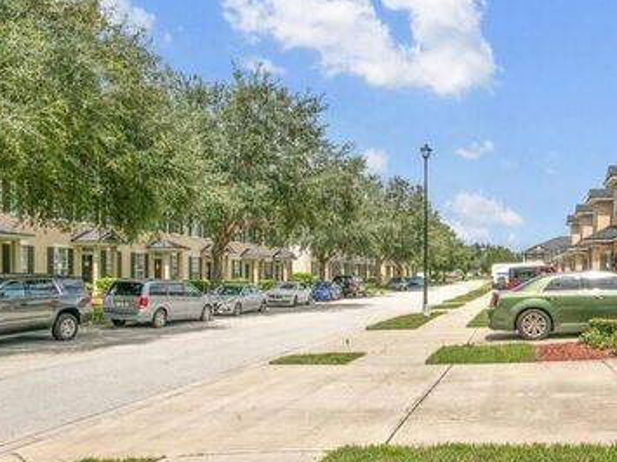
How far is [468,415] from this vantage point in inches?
319

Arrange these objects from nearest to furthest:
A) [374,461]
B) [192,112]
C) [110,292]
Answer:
1. [374,461]
2. [110,292]
3. [192,112]

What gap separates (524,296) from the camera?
55.3ft

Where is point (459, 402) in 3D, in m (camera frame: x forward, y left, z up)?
(9.03, -1.96, -2.21)

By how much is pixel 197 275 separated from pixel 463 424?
4741cm

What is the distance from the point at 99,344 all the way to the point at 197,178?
6.76m

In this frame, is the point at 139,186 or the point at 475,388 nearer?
the point at 475,388

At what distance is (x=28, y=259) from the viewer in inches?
1458

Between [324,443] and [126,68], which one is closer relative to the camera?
[324,443]

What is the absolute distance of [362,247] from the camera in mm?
64373

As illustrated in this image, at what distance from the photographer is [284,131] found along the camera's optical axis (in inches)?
1402

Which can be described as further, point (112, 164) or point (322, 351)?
point (112, 164)

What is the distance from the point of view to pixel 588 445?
20.7ft

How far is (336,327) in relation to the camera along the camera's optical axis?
2412 centimetres

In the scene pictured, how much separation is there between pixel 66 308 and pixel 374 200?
184ft

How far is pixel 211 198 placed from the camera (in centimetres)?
2474

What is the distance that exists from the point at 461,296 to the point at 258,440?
4377 centimetres

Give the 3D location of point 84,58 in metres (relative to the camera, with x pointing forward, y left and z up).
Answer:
(17.93, 5.36, 4.16)

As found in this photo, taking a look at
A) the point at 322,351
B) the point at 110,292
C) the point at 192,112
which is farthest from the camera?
the point at 192,112

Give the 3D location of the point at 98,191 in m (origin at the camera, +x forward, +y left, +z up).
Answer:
(20.97, 5.91, 1.10)

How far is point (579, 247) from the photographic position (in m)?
46.2

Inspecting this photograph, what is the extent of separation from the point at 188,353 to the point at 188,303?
9.66 m

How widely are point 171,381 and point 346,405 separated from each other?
4.41m
